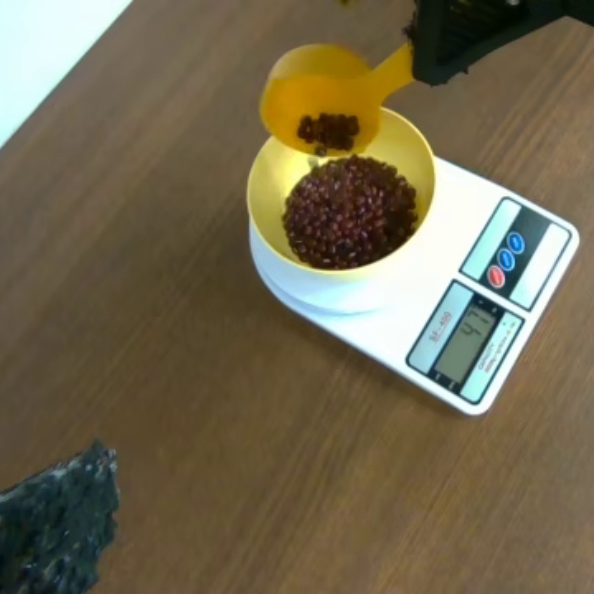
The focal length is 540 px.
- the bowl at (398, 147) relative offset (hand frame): 0.7 in right; 0.2 in up; 11.6 in forward
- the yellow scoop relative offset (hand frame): 1.0 in left; 2.0 in up; 8.7 in forward
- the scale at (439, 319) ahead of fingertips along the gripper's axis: 9.7 in
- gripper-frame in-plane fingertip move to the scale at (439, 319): 1.8 in right; 3.9 in down
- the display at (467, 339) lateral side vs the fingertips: Right
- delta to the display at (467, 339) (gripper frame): 2.5 in right; 4.3 in down; 9.4 in forward
